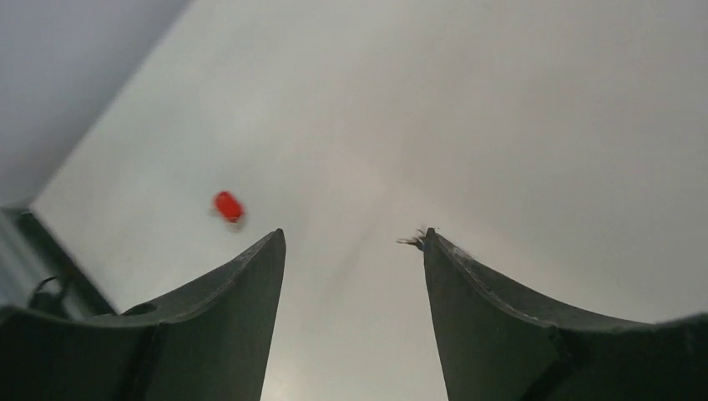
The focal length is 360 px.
Would you say the red key @ (x=227, y=205) is left or right of the gripper?
(A) left
(B) right
A
Could you estimate how far the red key @ (x=227, y=205) is from the camera?
(A) 193 mm
(B) 416 mm
(C) 896 mm
B
